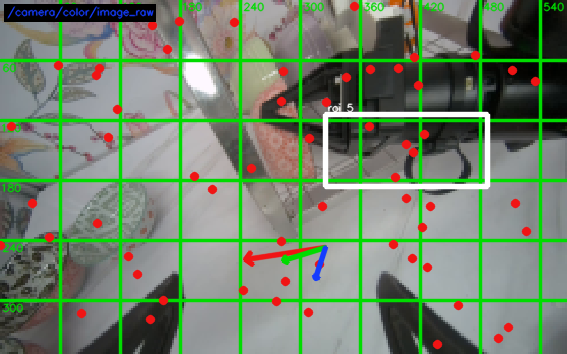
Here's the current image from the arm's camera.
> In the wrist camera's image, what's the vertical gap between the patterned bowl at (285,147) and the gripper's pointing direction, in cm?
About 2.2 centimetres up.
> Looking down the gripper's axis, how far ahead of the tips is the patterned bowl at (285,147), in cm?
The patterned bowl at (285,147) is 12.0 centimetres ahead.
